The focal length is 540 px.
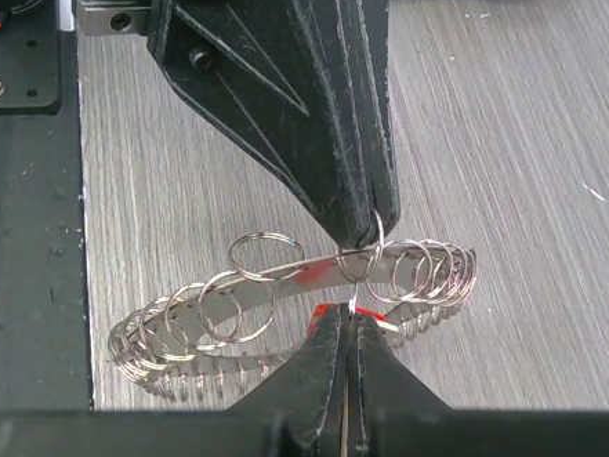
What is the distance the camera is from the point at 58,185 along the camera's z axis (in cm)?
35.0

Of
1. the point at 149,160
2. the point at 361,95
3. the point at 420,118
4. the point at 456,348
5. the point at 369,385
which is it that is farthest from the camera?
the point at 420,118

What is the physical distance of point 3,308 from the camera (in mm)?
313

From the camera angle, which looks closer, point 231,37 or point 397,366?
point 397,366

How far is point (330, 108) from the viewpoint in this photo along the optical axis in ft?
0.449

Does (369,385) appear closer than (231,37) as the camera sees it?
Yes

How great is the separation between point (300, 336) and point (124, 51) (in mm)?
238

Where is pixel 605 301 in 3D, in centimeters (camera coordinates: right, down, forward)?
(21.9, 5.3, 37.2)

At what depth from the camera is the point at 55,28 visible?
0.394m

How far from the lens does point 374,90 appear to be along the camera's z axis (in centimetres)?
14.3

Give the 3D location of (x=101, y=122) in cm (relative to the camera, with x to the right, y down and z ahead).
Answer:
(-13.3, -7.0, 37.4)

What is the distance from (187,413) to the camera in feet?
0.115

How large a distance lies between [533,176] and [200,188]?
0.250m

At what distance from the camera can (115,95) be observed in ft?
1.261

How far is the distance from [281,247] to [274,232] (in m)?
0.011

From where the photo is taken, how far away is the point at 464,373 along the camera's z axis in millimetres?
334

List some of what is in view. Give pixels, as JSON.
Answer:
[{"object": "red key", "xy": [374, 314]}]

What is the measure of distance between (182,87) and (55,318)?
20.4 centimetres
